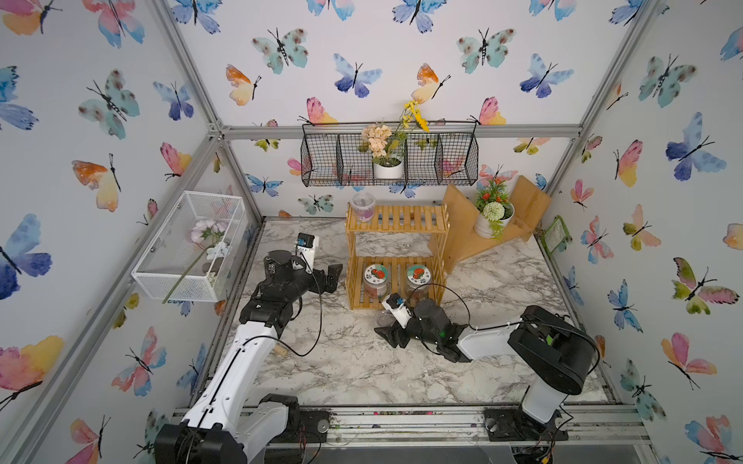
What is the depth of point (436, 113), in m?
0.938
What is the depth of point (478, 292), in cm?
101.5
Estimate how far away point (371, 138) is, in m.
0.830
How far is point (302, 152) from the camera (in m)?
0.903
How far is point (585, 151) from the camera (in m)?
0.973
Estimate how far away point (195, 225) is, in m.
0.726
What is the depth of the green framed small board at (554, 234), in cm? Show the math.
Opposite edges: (544, 245), (565, 223)
True span ≈ 12.0 cm
Apparent span = sqrt((565 - 544)^2 + (245 - 223)^2) = 30 px
Focal length ≈ 290 px
Depth = focal length * true span / apparent span = 290 * 12.0 / 30 = 116.0 cm
